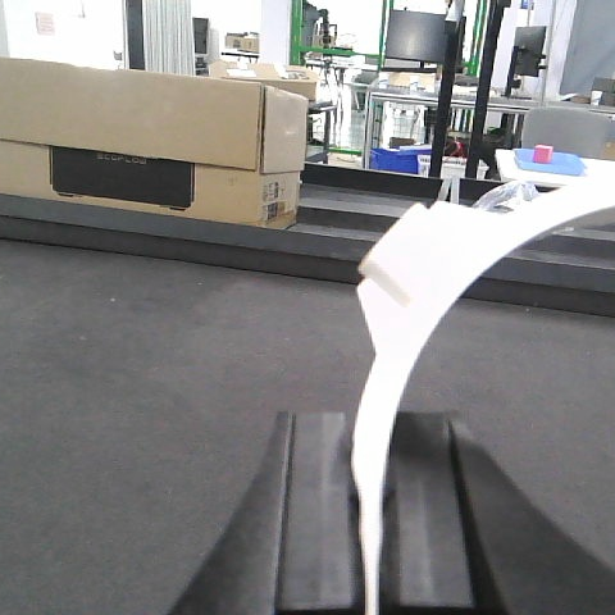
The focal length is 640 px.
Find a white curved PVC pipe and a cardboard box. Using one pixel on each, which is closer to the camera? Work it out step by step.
White curved PVC pipe: pixel (438, 249), depth ≈ 13.4 cm
Cardboard box: pixel (128, 140), depth ≈ 102.0 cm
Comparison: 13.4 < 102.0
Answer: white curved PVC pipe
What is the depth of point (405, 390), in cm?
73.5
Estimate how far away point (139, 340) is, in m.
0.801
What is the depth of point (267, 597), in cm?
7.0
